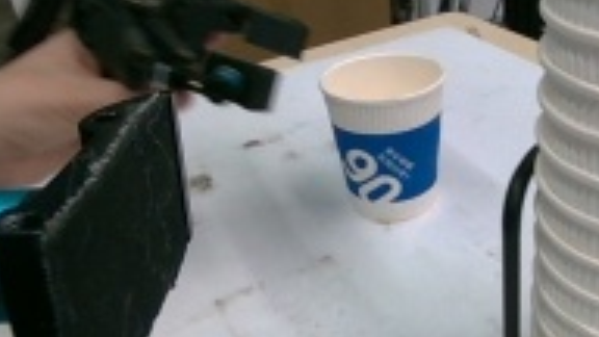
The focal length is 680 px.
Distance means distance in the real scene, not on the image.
(1) How much is the distance from the point at (260, 322) to the point at (416, 10)?
Solution: 1830 mm
(2) How much is the distance from the point at (38, 263) to the point at (1, 120)?
Solution: 321 mm
(3) How much is the distance from the point at (550, 241) to the point at (428, 266)?
Solution: 175 mm
(4) Which has more distance from the camera: the point at (38, 263) or the point at (1, 120)?
Solution: the point at (1, 120)
(5) Which one is farther, camera-wise: the point at (550, 241) or the point at (191, 257)?
Solution: the point at (191, 257)
(6) From where the camera sits, does the point at (260, 322) lie nearer than the point at (416, 10)? Answer yes or no.
Solution: yes
